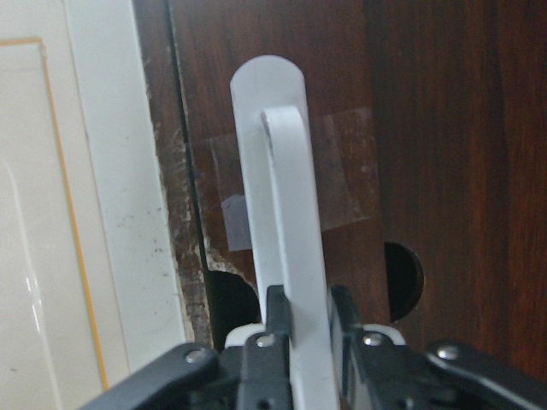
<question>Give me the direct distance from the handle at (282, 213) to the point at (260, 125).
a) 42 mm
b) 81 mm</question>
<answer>a)</answer>
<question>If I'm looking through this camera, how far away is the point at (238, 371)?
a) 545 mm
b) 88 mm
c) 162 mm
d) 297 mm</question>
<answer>b)</answer>
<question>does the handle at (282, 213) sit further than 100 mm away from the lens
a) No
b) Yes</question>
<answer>b)</answer>
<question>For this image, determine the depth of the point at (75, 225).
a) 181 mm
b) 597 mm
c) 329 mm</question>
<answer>a)</answer>
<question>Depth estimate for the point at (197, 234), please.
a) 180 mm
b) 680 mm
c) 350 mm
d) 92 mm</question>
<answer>a)</answer>
